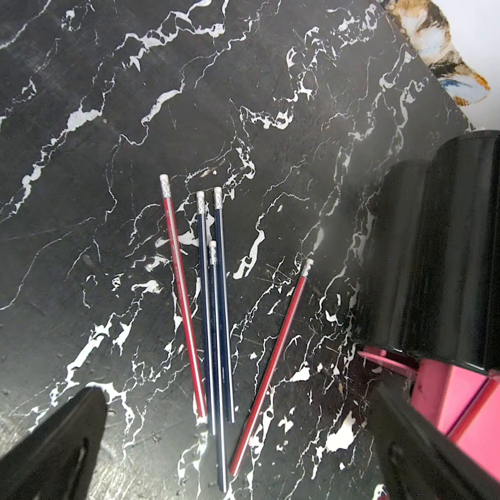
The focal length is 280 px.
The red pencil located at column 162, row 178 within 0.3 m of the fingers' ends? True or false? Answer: true
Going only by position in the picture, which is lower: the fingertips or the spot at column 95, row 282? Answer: the fingertips
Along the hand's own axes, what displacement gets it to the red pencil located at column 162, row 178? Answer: left 0.064 m, up 0.029 m and forward 0.171 m
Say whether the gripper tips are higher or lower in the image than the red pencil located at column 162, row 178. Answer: lower
